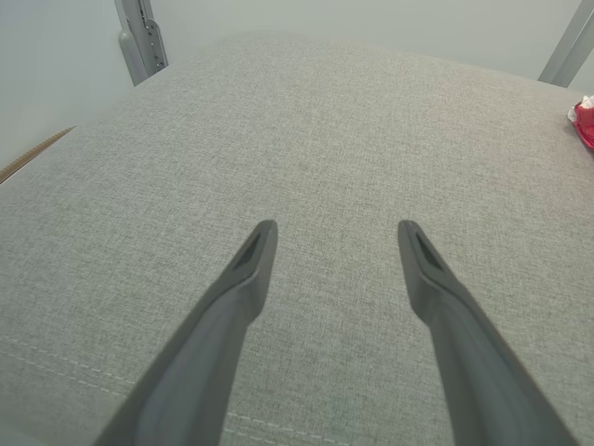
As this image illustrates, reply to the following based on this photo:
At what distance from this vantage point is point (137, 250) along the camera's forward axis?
0.178 meters

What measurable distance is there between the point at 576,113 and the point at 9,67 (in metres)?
0.743

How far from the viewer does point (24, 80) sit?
0.492m

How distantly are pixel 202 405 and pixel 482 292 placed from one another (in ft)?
0.515

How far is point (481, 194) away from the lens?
200 mm

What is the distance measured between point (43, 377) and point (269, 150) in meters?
0.182

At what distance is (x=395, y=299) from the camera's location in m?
0.159

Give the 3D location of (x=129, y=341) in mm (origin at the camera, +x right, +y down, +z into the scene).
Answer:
(-81, 57, 153)

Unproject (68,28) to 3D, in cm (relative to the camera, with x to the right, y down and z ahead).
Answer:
(-41.3, -35.3, 55.0)

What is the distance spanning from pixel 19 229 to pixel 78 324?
0.081 m

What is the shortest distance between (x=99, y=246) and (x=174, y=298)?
5.7 centimetres

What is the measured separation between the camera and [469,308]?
66mm

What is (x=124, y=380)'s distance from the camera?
0.478 ft

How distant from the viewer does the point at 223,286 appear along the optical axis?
0.077 m

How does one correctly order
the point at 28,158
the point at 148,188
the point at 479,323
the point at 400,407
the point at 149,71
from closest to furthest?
the point at 479,323, the point at 400,407, the point at 148,188, the point at 28,158, the point at 149,71

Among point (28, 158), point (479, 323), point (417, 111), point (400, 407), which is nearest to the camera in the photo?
point (479, 323)

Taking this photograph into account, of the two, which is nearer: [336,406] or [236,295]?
[236,295]

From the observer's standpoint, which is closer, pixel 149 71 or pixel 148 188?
pixel 148 188

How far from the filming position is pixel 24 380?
158mm

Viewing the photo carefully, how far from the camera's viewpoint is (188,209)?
194mm

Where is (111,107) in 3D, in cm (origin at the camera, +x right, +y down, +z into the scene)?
(-17.2, -10.8, 28.9)

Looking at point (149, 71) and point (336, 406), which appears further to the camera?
point (149, 71)

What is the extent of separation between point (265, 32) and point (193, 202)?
343 millimetres
